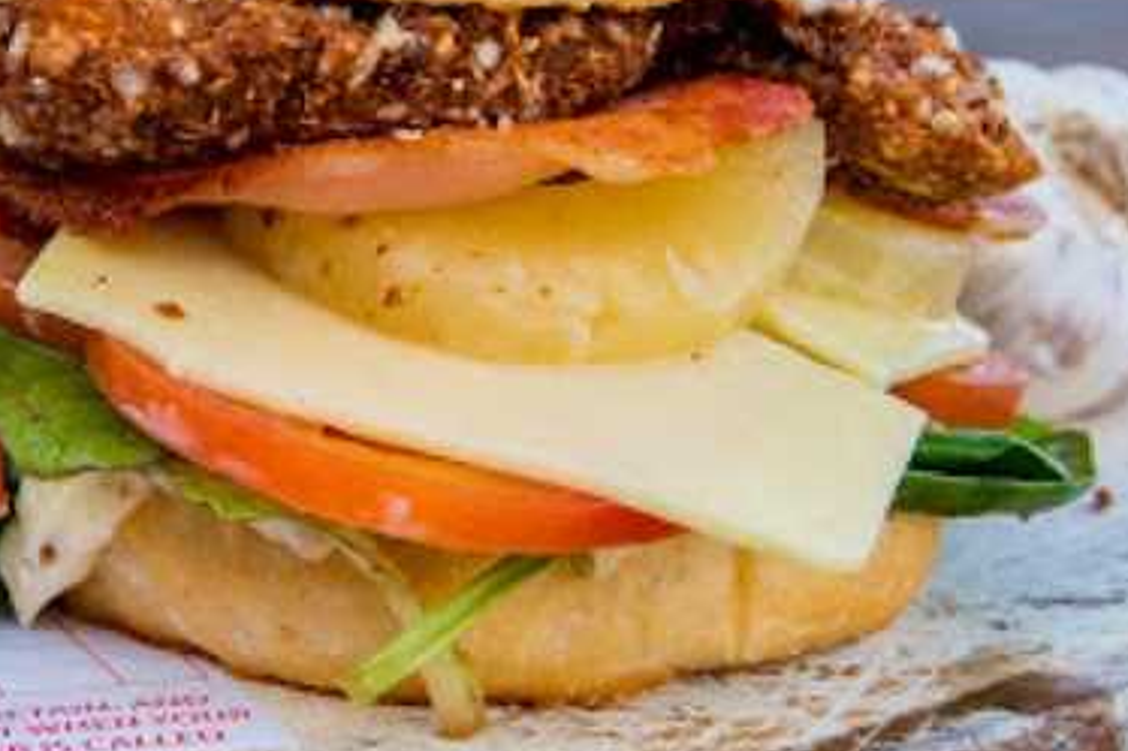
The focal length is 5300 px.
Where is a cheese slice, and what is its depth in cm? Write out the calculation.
Pixel: (511, 417)
Endpoints: (22, 282), (891, 490)
Size in the image = √((891 − 22)² + (490 − 282)²) = 894 px
Physical size ≈ 11.6 cm
Distance from the camera = focal length × physical size / size in the image = 5300 × 11.6 / 894 = 68.8 cm
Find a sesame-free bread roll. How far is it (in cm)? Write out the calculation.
Pixel: (520, 631)
Endpoints: (67, 595), (900, 607)
Size in the image = √((900 − 67)² + (607 − 595)²) = 833 px
Physical size ≈ 11.0 cm
Distance from the camera = focal length × physical size / size in the image = 5300 × 11.0 / 833 = 70.0 cm
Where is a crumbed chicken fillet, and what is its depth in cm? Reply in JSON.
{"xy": [345, 70], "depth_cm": 68.1}
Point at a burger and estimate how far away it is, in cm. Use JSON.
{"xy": [459, 209], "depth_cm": 69.7}
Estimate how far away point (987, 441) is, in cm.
72.2
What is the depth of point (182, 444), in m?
0.69
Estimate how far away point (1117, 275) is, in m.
0.80
